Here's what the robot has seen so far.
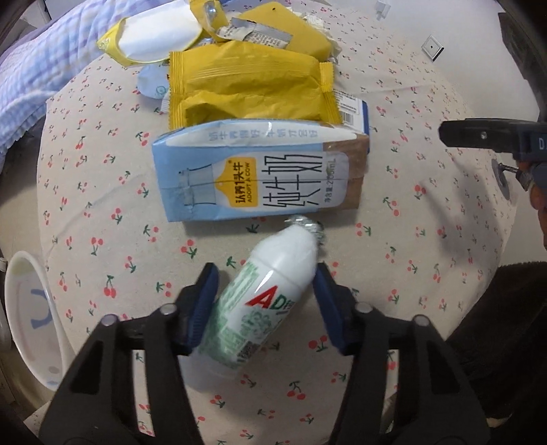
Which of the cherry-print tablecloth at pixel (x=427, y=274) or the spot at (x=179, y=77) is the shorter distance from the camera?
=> spot at (x=179, y=77)
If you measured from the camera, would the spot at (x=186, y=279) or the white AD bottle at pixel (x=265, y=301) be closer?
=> white AD bottle at pixel (x=265, y=301)
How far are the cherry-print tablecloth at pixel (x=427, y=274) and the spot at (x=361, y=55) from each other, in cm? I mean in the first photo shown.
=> 29.7
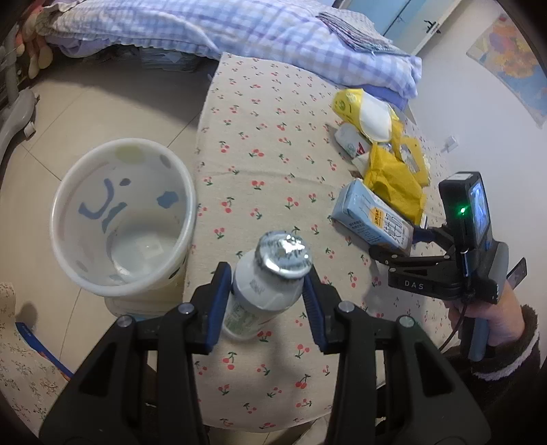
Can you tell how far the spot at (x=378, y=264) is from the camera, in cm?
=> 24.1
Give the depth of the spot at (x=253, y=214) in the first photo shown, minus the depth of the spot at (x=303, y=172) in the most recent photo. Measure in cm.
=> -13.9
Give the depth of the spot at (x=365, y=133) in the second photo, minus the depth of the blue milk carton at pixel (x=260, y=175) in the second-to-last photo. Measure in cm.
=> 15.0
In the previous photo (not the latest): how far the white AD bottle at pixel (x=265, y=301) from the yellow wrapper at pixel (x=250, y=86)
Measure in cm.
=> 12.5
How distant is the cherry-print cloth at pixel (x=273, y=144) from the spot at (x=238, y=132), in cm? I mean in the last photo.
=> 4.9
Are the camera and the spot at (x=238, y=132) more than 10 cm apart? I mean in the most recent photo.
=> yep
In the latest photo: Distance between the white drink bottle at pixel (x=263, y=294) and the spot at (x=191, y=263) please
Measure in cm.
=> 11.4
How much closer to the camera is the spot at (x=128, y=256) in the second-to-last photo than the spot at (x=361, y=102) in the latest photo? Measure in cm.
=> 11.2
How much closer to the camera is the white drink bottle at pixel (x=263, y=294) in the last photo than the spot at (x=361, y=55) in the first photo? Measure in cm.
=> 12.3
